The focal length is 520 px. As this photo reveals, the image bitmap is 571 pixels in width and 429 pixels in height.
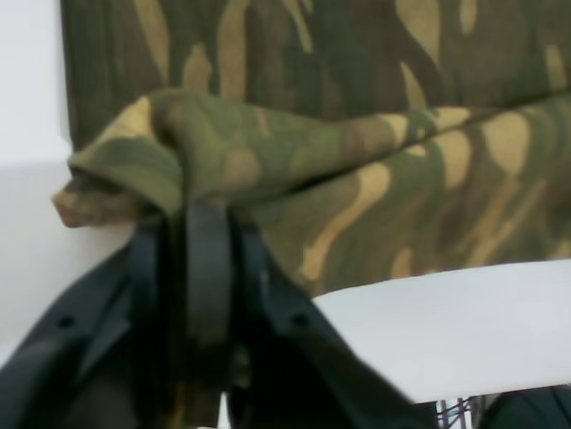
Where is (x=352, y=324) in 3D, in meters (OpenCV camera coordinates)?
(0.028, 0.049, 0.231)

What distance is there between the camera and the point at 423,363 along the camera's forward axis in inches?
9.13

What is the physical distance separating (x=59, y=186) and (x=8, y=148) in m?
0.027

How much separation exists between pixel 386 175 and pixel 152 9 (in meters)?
0.109

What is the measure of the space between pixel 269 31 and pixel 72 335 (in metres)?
0.164

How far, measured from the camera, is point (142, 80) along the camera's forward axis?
0.202 meters

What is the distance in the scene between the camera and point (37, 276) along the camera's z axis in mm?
204

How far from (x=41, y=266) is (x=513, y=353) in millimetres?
204

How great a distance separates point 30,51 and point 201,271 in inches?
6.26

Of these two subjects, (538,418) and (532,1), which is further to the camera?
(538,418)

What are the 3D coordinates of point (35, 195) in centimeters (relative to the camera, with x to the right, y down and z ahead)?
(-10.4, -0.9, 20.2)

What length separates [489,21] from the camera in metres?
0.230

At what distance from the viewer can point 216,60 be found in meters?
0.208

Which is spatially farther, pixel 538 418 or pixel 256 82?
pixel 538 418

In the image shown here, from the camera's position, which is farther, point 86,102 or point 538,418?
point 538,418

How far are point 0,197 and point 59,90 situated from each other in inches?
2.00

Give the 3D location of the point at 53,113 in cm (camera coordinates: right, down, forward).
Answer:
(-9.4, -4.1, 20.2)

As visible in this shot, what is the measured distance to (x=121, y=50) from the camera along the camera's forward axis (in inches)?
7.92

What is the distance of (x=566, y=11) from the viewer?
0.776ft

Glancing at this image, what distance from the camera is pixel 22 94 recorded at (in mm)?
201

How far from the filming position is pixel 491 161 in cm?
20.4
